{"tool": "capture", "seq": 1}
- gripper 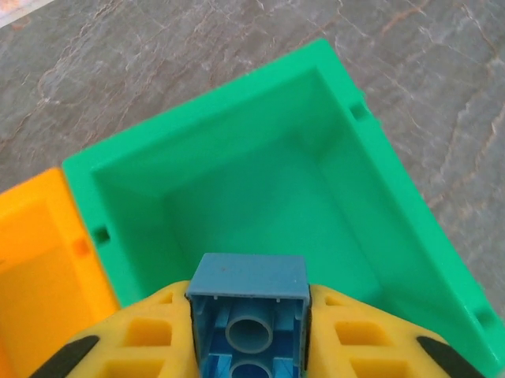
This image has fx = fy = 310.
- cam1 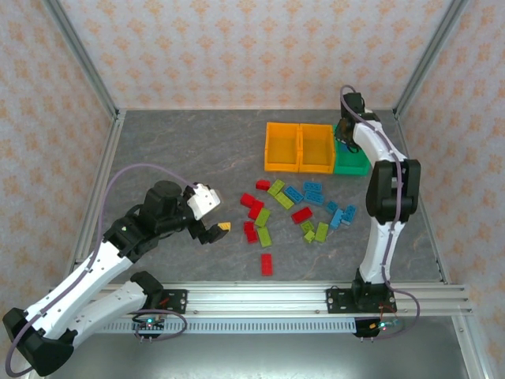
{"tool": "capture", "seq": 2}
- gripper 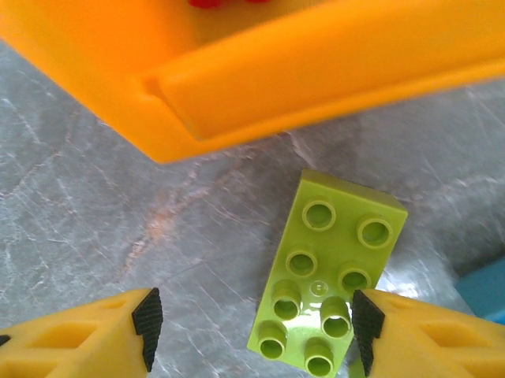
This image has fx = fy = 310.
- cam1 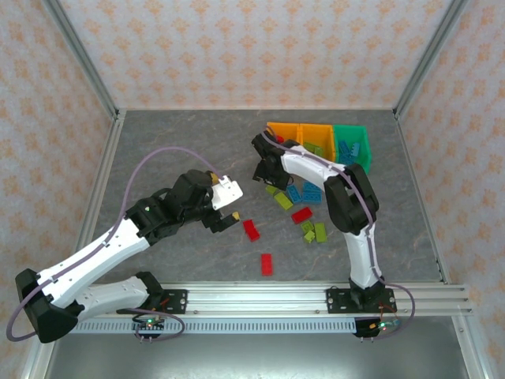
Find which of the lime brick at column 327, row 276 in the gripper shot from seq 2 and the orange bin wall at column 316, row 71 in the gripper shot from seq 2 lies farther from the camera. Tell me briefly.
It's the lime brick.

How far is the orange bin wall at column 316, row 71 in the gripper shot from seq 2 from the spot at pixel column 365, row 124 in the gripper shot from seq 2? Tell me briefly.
The distance is about 4.5 cm.

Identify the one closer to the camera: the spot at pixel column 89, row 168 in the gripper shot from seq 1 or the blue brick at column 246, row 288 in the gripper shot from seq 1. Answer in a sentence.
That would be the blue brick at column 246, row 288 in the gripper shot from seq 1.

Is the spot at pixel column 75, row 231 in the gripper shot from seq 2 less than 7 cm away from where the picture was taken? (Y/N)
N

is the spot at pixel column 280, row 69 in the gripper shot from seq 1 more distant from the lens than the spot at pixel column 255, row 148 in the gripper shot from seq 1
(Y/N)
N

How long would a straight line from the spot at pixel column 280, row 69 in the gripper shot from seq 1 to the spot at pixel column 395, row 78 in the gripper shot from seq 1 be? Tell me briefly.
~11.9 cm

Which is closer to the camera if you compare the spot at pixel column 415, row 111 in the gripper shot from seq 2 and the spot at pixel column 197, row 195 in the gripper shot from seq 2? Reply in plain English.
The spot at pixel column 415, row 111 in the gripper shot from seq 2, by the look of it.

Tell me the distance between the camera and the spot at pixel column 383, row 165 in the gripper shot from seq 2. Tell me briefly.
Its depth is about 10.2 cm.

